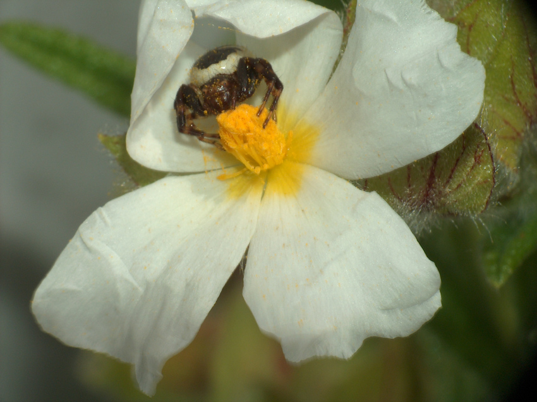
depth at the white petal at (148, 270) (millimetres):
44
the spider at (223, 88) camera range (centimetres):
4
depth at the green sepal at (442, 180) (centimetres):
4
